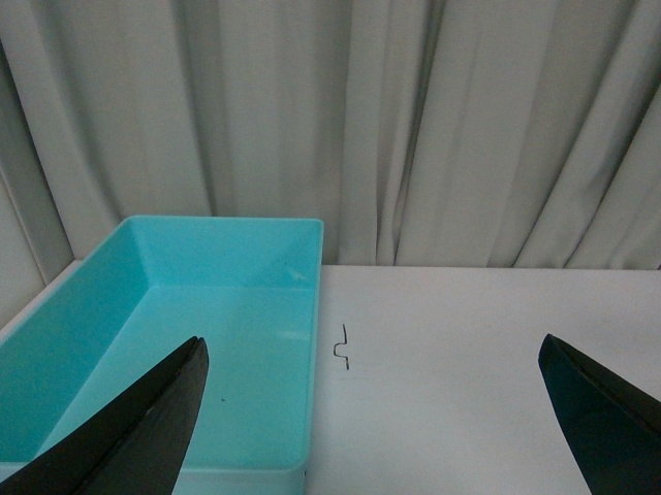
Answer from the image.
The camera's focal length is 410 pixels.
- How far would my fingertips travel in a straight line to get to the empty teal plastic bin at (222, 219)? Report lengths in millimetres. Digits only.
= 431
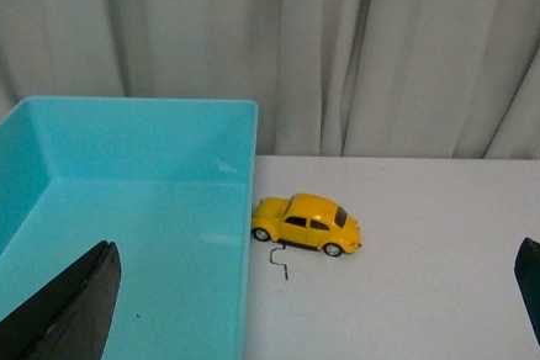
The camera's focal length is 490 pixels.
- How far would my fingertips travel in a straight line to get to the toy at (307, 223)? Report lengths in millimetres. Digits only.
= 362
